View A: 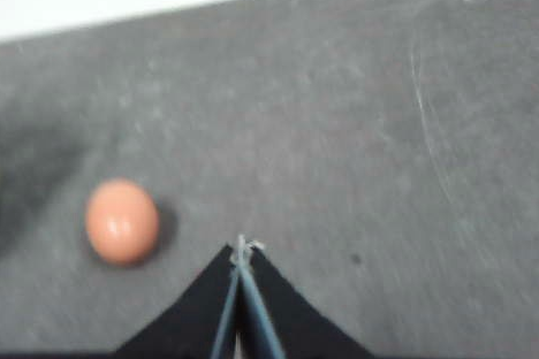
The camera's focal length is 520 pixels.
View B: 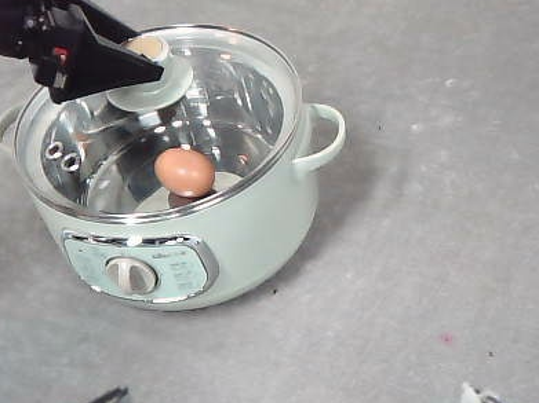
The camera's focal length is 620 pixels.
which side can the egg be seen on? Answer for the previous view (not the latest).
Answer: left
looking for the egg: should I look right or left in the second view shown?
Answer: left
